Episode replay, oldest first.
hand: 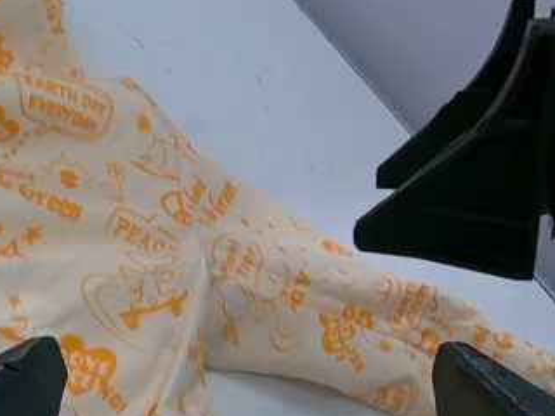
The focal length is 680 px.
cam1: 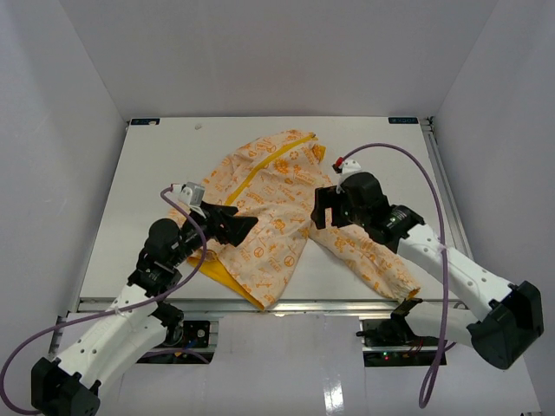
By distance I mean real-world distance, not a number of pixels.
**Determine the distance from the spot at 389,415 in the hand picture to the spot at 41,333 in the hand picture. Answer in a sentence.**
The segment joining the spot at 389,415 in the hand picture and the spot at 41,333 in the hand picture has a length of 27.1 centimeters.

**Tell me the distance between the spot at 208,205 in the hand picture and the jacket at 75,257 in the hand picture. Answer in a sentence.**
The spot at 208,205 in the hand picture and the jacket at 75,257 in the hand picture are 13.1 centimeters apart.

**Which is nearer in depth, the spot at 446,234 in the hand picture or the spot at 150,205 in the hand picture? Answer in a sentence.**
For the spot at 446,234 in the hand picture versus the spot at 150,205 in the hand picture, closer to the camera is the spot at 446,234 in the hand picture.

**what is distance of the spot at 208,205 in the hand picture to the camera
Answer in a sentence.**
From where the picture was taken, the spot at 208,205 in the hand picture is about 47.5 centimeters away.

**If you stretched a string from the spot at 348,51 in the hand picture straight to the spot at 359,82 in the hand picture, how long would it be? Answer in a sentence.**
A string stretched from the spot at 348,51 in the hand picture to the spot at 359,82 in the hand picture would measure 10.1 centimeters.

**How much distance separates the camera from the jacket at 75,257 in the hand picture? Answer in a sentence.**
Seen from the camera, the jacket at 75,257 in the hand picture lies at a depth of 36.2 centimeters.

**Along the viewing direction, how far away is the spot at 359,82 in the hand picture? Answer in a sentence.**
The spot at 359,82 in the hand picture lies at roughly 80.1 centimeters from the camera.

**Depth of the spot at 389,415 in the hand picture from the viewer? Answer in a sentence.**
The camera depth at the spot at 389,415 in the hand picture is 49.1 centimeters.

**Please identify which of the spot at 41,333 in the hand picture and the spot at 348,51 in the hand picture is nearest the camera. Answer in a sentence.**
In the comparison between the spot at 41,333 in the hand picture and the spot at 348,51 in the hand picture, the closer to the camera is the spot at 41,333 in the hand picture.

